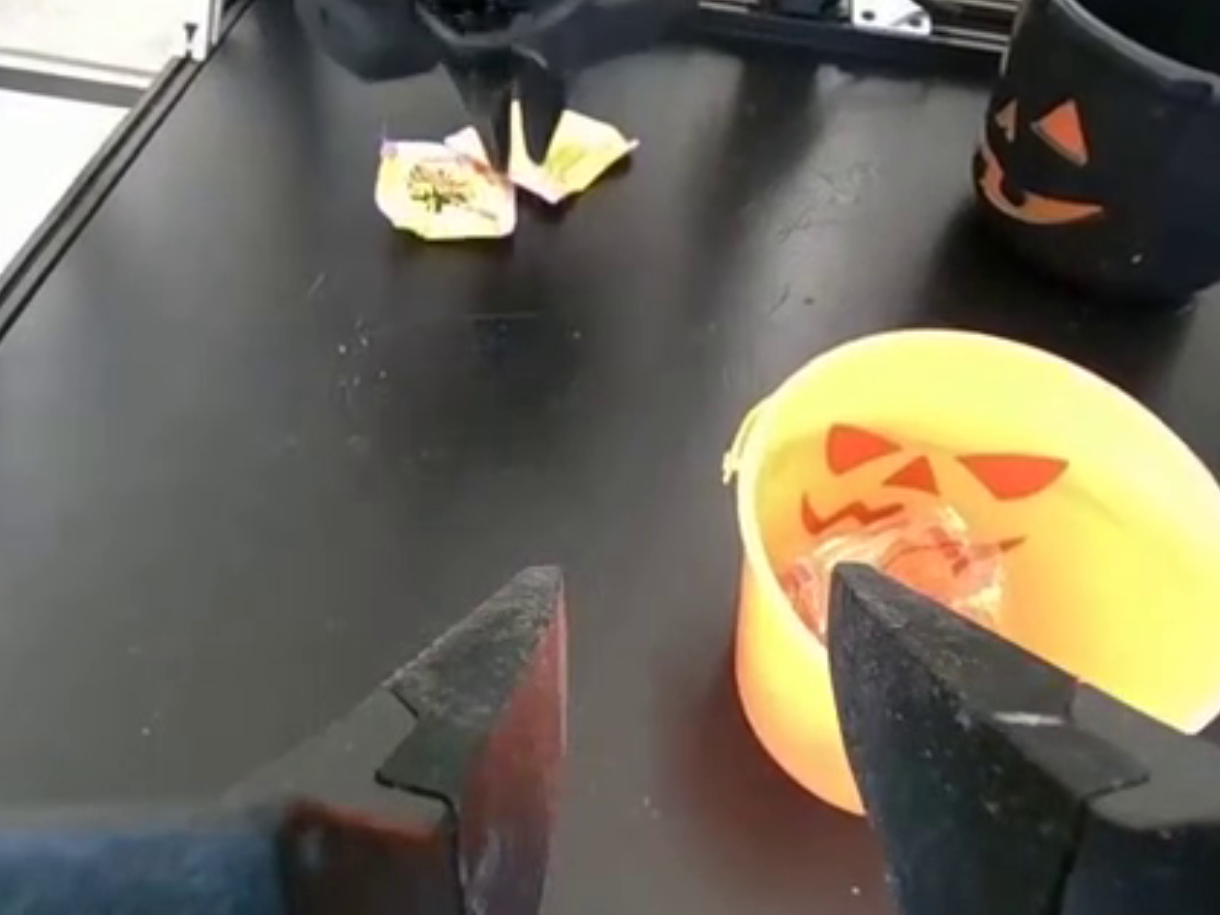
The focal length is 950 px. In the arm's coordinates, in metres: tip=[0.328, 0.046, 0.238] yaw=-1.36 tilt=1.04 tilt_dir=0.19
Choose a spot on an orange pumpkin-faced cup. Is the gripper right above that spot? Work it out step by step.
Orange pumpkin-faced cup: pixel (936, 425)
Going straight down, the gripper lands: below the image
Offset right in the image ≈ 0.113 m
Offset up in the image ≈ 0.167 m
Image right, in the arm's axes = (cos(yaw), sin(yaw)) = (cos(-1.36), sin(-1.36)) = (0.209, -0.978)
Image up, in the arm's axes = (-sin(yaw), cos(yaw)) = (0.978, 0.209)
Move = offset right × image right + offset up × image up = 0.113 × (0.209, -0.978) + 0.167 × (0.978, 0.209) = (0.187, -0.076) m
Target = tip + move = (0.328, 0.046) + (0.187, -0.076) = (0.515, -0.030) m
Length of the move = √(0.187² + (-0.076)²) = 0.202 m
Lined up (within 0.02 m)? 0.202 ≥ 0.02, so no
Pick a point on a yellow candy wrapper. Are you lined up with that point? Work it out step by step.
Yellow candy wrapper: pixel (445, 196)
Going straight down, the gripper lands: below the image
Offset right in the image ≈ -0.086 m
Offset up in the image ≈ 0.367 m
Image right, in the arm's axes = (cos(yaw), sin(yaw)) = (cos(-1.36), sin(-1.36)) = (0.209, -0.978)
Image up, in the arm's axes = (-sin(yaw), cos(yaw)) = (0.978, 0.209)
Move = offset right × image right + offset up × image up = -0.086 × (0.209, -0.978) + 0.367 × (0.978, 0.209) = (0.341, 0.161) m
Target = tip + move = (0.328, 0.046) + (0.341, 0.161) = (0.669, 0.207) m
Length of the move = √(0.341² + 0.161²) = 0.377 m
Lined up (within 0.02 m)? 0.377 ≥ 0.02, so no
